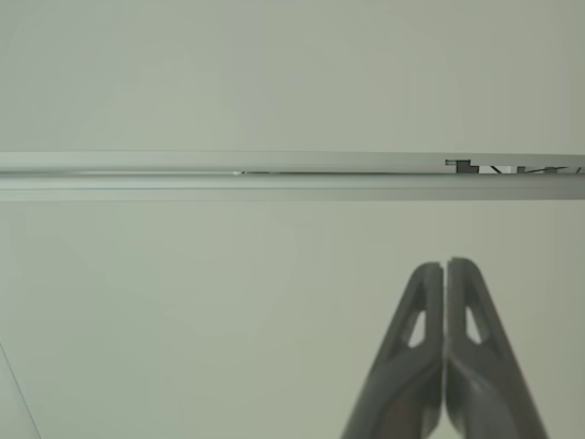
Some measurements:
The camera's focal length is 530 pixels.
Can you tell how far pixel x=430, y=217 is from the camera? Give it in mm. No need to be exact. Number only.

748

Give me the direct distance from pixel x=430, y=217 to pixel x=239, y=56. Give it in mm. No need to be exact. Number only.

334

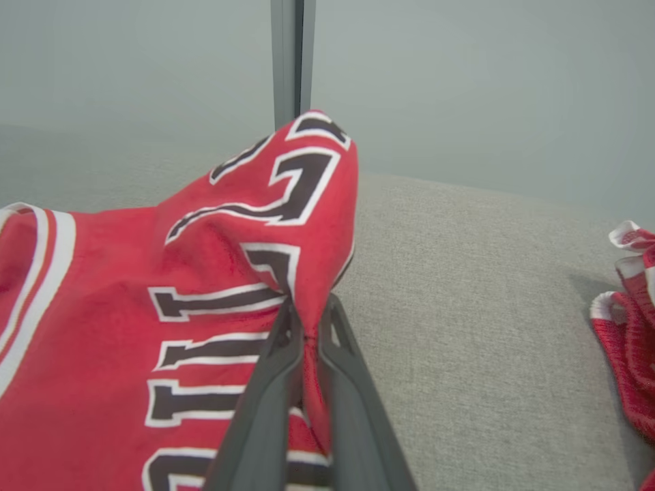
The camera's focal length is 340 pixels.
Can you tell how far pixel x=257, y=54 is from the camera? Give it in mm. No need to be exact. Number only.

582

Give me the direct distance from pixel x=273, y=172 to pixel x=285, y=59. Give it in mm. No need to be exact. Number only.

567

